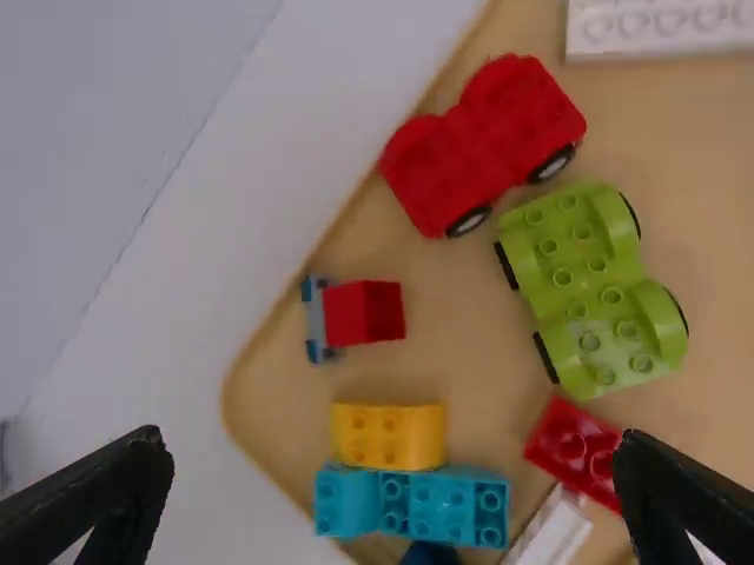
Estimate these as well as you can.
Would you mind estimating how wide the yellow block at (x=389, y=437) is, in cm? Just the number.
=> 3.3
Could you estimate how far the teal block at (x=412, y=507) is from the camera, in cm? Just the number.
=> 23.4
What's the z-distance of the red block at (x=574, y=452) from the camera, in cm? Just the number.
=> 20.9
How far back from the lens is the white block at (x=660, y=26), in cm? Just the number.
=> 21.9
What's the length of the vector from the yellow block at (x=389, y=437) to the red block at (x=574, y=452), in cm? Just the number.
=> 9.0
